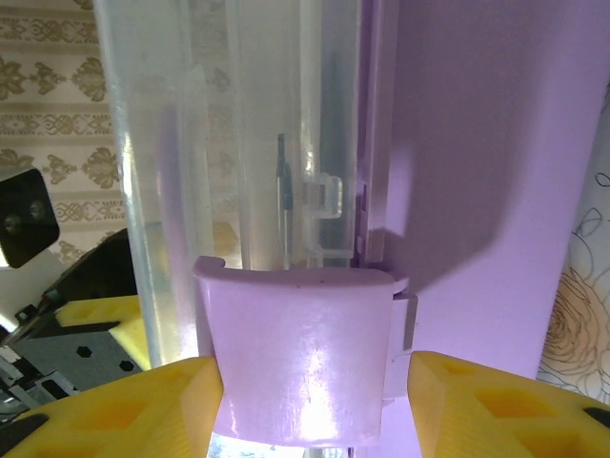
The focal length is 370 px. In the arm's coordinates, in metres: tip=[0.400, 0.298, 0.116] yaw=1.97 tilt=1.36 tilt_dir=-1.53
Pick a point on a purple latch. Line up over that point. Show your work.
Purple latch: at (300, 334)
Going straight down, the gripper lands at: (312, 370)
Error right in the picture ≈ 0.005 m (as if seen from straight overhead; perspective puts the point's pixel left of the landing spot)
Error up in the picture ≈ 0.012 m
Picture right, in the arm's axes = (cos(yaw), sin(yaw)) = (cos(1.97), sin(1.97)) = (-0.389, 0.921)
Picture up, in the arm's axes = (-sin(yaw), cos(yaw)) = (-0.921, -0.389)
Move = error right × picture right + error up × picture up = 0.005 × (-0.389, 0.921) + 0.012 × (-0.921, -0.389) = (-0.013, 0.000) m
New position = tip + move = (0.400, 0.298) + (-0.013, 0.000) = (0.387, 0.298) m
Distance to move = √((-0.013)² + 0.000²) = 0.013 m
Lined up to begin with (within 0.02 m)? 0.013 < 0.02, so yes
